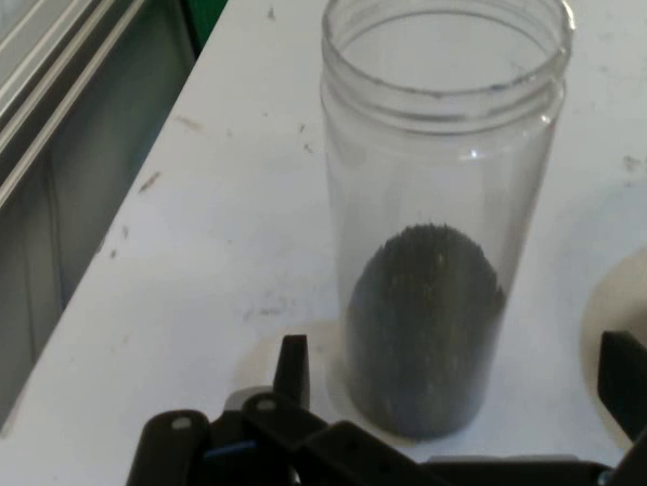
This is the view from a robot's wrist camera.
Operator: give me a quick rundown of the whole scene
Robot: An open, see-through container with a dark, bristly-looking object inside stands on a scuffed white table. Black gripper parts show along the bottom and right edge. Past the table's left edge there are metallic rails and a grey surface, with a bit of green at the top.
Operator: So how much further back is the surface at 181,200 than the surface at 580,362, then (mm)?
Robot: around 92 millimeters
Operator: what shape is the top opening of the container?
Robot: It's round.
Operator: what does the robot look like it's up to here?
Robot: It seems to be working around an open container on the table, possibly about to grasp it or what's inside.
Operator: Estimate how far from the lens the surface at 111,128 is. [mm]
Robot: around 771 millimeters
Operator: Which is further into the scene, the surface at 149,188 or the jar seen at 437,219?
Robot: the surface at 149,188
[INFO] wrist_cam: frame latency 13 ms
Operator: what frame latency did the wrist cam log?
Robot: 13 ms
